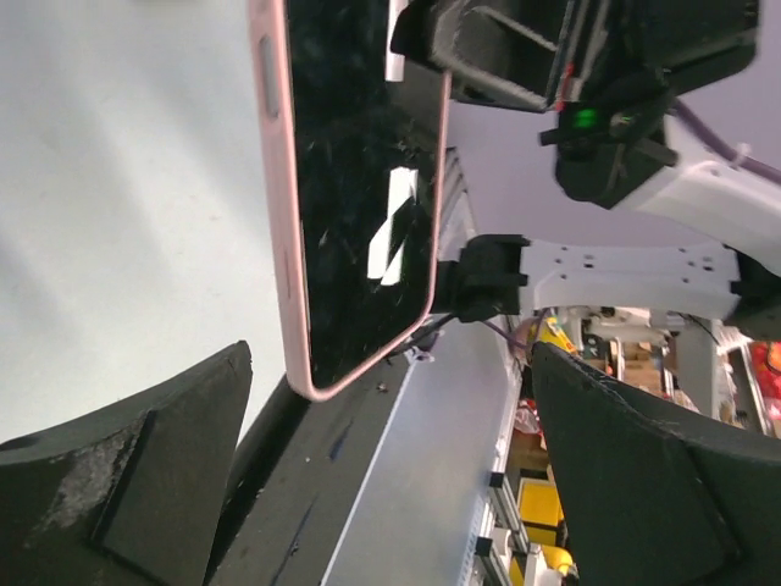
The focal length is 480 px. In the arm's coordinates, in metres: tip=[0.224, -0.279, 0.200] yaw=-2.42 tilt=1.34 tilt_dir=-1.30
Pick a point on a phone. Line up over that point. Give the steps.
Phone: pixel (354, 116)
Where the gripper would land: (318, 356)
Offset right in the picture ≈ -0.021 m, after correcting for the viewing angle (in raw pixels, the point is right of the landing spot)
Offset up in the picture ≈ 0.069 m
Picture right, in the arm's axes = (cos(yaw), sin(yaw)) = (cos(-2.42), sin(-2.42)) = (-0.751, -0.661)
Picture up, in the arm's axes = (-sin(yaw), cos(yaw)) = (0.661, -0.751)
Move = offset right · picture right + offset up · picture up = -0.021 · (-0.751, -0.661) + 0.069 · (0.661, -0.751) = (0.061, -0.038) m
Target = tip + move = (0.224, -0.279) + (0.061, -0.038) = (0.285, -0.317) m
Length of the move = √(0.061² + (-0.038)²) = 0.072 m
Already lined up (within 0.02 m)? 0.072 ≥ 0.02, so no
